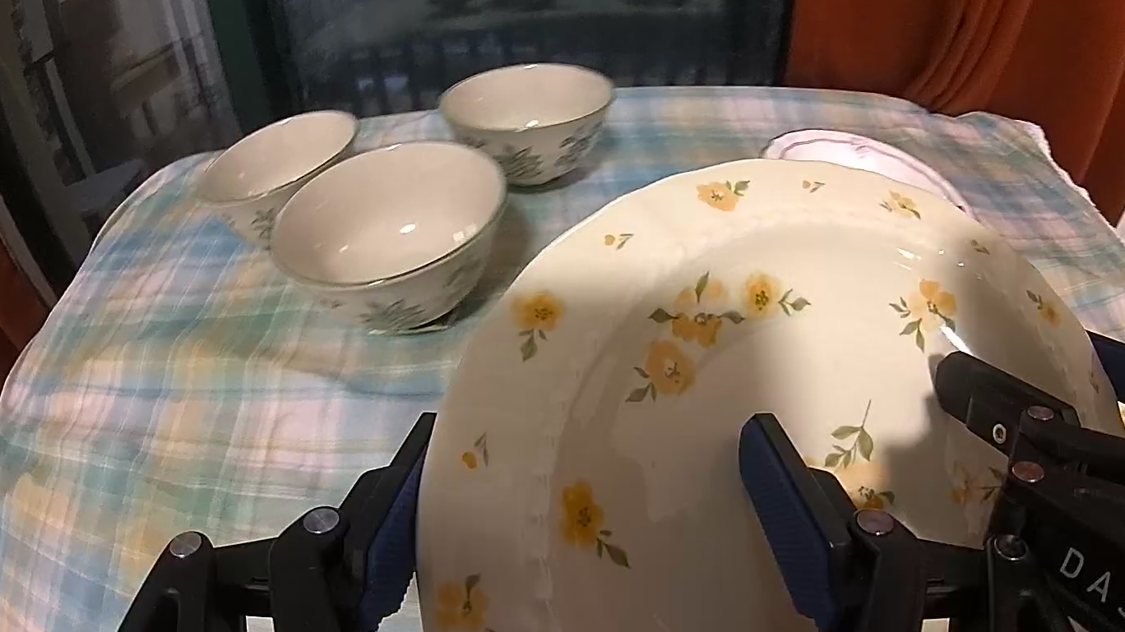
- How much is the width of the small floral bowl at (547,103)?
- around 9.9 cm
- Compare the plaid cloth at (181,392) with the small floral bowl at (547,103): which one is closer to the camera?
- the plaid cloth
- From the camera's point of view, which is nearer: the white plate at (839,147) or the pale cream bowl at (391,232)?
- the pale cream bowl
